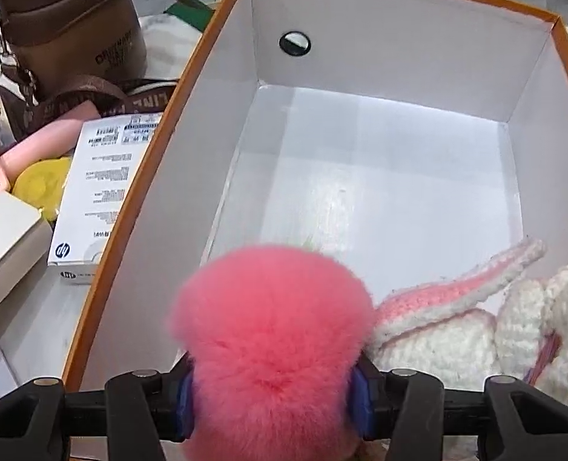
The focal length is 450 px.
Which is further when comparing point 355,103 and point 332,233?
point 355,103

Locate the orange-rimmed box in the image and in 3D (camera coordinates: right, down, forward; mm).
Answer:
(396, 182), at (78, -33, 304)

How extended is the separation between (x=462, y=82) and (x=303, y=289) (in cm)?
25.7

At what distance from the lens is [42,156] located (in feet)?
1.00

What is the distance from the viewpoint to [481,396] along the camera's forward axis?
0.300 feet

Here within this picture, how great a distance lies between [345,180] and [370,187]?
1.8cm

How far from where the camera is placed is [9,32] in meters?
0.27

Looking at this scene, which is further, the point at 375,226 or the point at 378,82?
the point at 378,82

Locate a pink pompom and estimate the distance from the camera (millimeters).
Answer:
(269, 333), 117 millimeters

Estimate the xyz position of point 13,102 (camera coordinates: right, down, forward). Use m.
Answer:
(-0.237, -0.115, 0.336)

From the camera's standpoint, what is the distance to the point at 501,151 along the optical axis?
0.32 meters

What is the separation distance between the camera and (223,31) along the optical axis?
238 millimetres

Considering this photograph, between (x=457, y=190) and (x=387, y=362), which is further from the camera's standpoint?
(x=457, y=190)

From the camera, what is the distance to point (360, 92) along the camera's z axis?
0.34m

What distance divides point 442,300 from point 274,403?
0.208 feet

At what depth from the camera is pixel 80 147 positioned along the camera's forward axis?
287mm

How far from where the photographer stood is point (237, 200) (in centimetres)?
29.8

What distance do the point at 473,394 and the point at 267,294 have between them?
60 mm

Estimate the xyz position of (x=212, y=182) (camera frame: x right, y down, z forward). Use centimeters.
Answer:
(-4.3, -2.9, 26.9)
